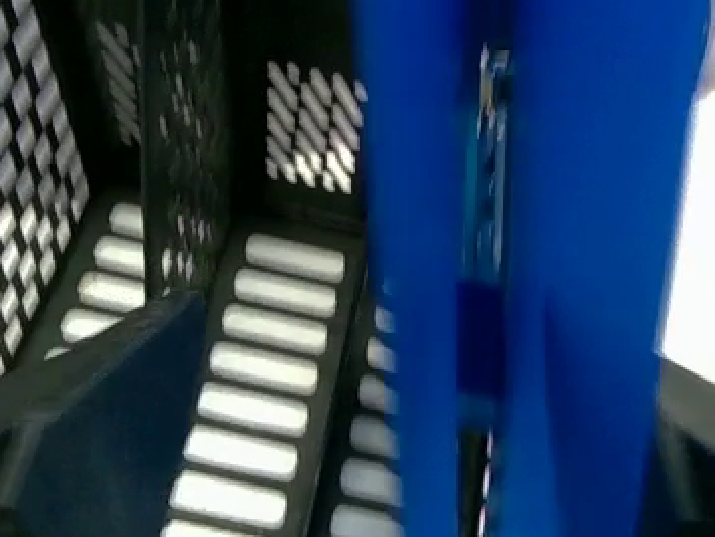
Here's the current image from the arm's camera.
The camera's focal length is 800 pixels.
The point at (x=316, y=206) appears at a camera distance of 45.6 cm.
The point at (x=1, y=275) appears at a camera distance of 37.9 cm.
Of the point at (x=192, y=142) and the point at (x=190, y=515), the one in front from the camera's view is the point at (x=192, y=142).
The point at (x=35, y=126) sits 37.5 cm from the camera.
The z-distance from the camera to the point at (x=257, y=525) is 39.8 cm.
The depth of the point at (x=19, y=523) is 8.4 cm.
